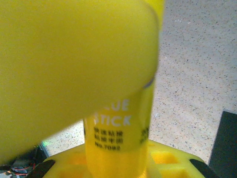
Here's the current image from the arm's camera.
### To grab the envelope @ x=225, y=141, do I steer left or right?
Right!

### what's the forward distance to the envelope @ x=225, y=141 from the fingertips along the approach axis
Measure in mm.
Around 129 mm forward.

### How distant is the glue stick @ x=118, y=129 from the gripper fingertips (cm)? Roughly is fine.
I estimate 6 cm.

